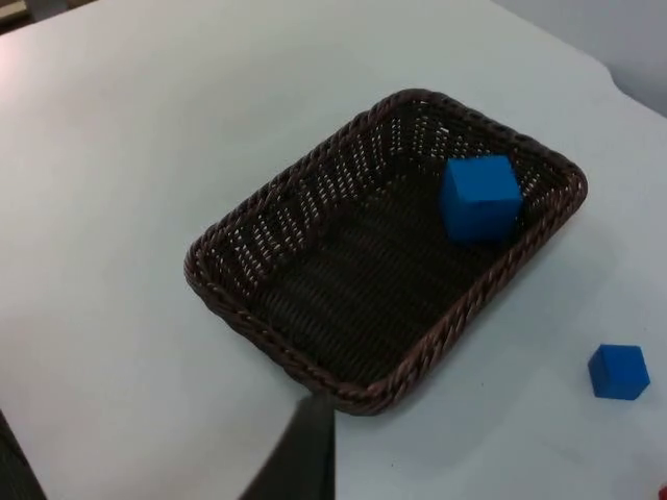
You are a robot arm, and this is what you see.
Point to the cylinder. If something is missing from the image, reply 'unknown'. unknown
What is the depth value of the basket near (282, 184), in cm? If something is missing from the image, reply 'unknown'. 50.0 cm, roughly.
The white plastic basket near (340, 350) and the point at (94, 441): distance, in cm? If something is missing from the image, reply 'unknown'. unknown
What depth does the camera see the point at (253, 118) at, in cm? 66.3 cm from the camera.
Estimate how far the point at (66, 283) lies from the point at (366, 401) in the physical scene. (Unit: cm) Around 28.5 cm, point to point.
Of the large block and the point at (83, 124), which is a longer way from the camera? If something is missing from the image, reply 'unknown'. Farther: the point at (83, 124)
